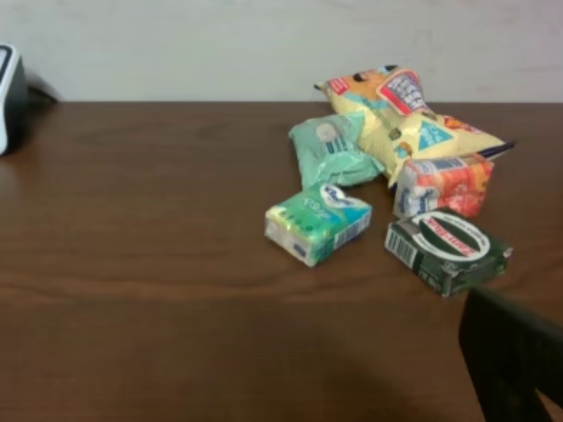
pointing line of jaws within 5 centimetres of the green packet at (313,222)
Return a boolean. false
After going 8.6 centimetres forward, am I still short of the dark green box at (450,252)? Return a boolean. true
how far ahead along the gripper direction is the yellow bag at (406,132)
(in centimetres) The approach-axis offset between the TCP and the yellow bag at (406,132) is 34.1 centimetres.
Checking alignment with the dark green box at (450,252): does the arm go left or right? The lateral correction needed for the dark green box at (450,252) is to the right.
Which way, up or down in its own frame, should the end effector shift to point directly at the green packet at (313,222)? To aim directly at the green packet at (313,222), the end effector must shift, in its own frame, down.
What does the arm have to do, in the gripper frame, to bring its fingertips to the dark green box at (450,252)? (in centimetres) Using the gripper's own axes, the move from the fingertips to the dark green box at (450,252) is 16.8 centimetres to the right, 11.8 centimetres down and 20.4 centimetres forward.
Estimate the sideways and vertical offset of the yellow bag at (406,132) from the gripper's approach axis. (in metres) The alignment correction needed for the yellow bag at (406,132) in the gripper frame is 0.180 metres to the right and 0.077 metres down.
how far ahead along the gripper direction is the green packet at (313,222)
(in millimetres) Measured along the approach axis, the fingertips are short of the green packet at (313,222) by 230 millimetres.
